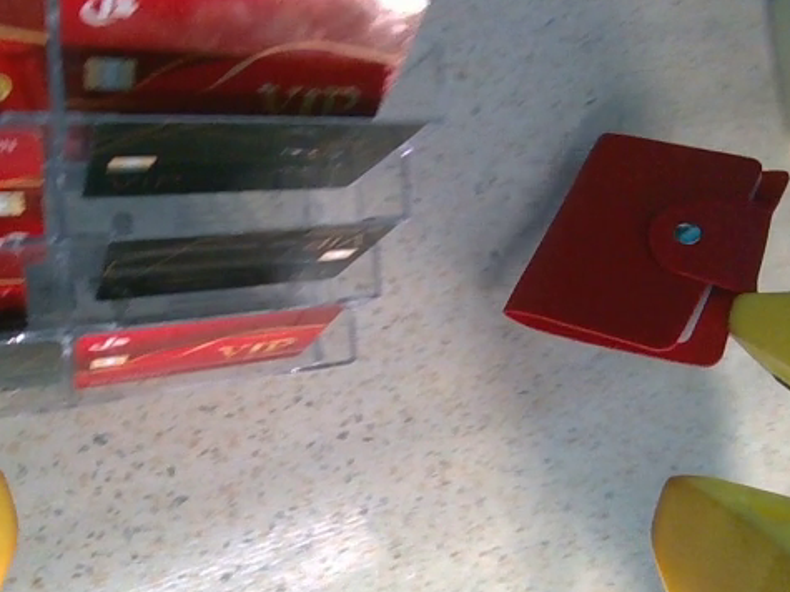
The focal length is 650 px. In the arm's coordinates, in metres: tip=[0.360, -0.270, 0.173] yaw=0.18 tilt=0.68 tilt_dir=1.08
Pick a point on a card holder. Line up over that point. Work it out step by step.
Card holder: pixel (622, 246)
Spot straight below the gripper: (141, 382)
Gap right in the picture ≈ 0.189 m
Gap up in the picture ≈ 0.052 m
Picture right, in the arm's axes = (cos(yaw), sin(yaw)) = (cos(0.18), sin(0.18)) = (0.984, 0.179)
Picture up, in the arm's axes = (-sin(yaw), cos(yaw)) = (-0.179, 0.984)
Move = gap right * picture right + gap up * picture up = 0.189 * (0.984, 0.179) + 0.052 * (-0.179, 0.984) = (0.177, 0.085) m
Target = tip + move = (0.360, -0.270) + (0.177, 0.085) = (0.537, -0.185) m
Distance to move = sqrt(0.177^2 + 0.085^2) = 0.196 m
Lined up before moving (within 0.02 m)? 0.196 >= 0.02, so no
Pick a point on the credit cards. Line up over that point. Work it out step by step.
Credit cards: pixel (230, 22)
Spot straight below the gripper: (141, 382)
Gap right in the picture ≈ 0.001 m
Gap up in the picture ≈ 0.092 m
Picture right, in the arm's axes = (cos(yaw), sin(yaw)) = (cos(0.18), sin(0.18)) = (0.984, 0.179)
Picture up, in the arm's axes = (-sin(yaw), cos(yaw)) = (-0.179, 0.984)
Move = gap right * picture right + gap up * picture up = 0.001 * (0.984, 0.179) + 0.092 * (-0.179, 0.984) = (-0.015, 0.091) m
Target = tip + move = (0.360, -0.270) + (-0.015, 0.091) = (0.345, -0.179) m
Distance to move = sqrt((-0.015)^2 + 0.091^2) = 0.092 m
Lined up before moving (within 0.02 m)? 0.092 >= 0.02, so no
